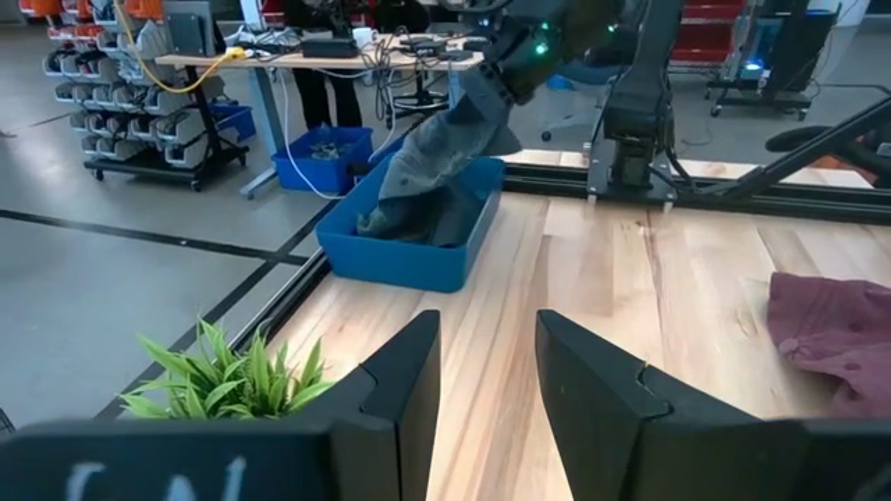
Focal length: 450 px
**Could a parallel gripper set to 20 cm close around the blue bin at pixel (326, 174)? (Y/N)**
N

**Say how far the maroon cloth at pixel (827, 313) is from the blue bin at pixel (326, 174). I need it in centimetres.**
244 cm

**Which sits closer to the camera, the blue bin at pixel (326, 174) or the maroon cloth, in this frame?**
the maroon cloth

